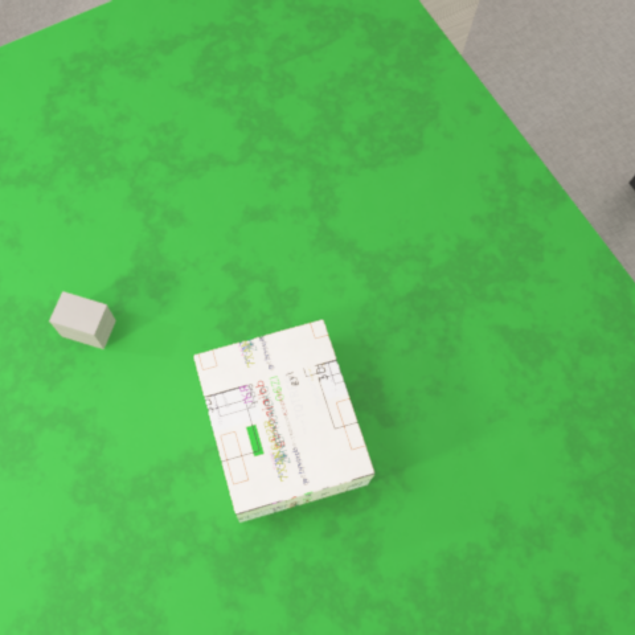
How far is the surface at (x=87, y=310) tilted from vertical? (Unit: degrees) 90 degrees.
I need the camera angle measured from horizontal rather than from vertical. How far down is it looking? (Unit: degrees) 69 degrees.
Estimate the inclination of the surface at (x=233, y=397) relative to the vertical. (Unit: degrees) 90 degrees.
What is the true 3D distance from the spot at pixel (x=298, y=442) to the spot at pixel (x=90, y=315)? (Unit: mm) 331 mm.
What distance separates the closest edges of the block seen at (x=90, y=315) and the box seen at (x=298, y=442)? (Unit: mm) 143 mm.
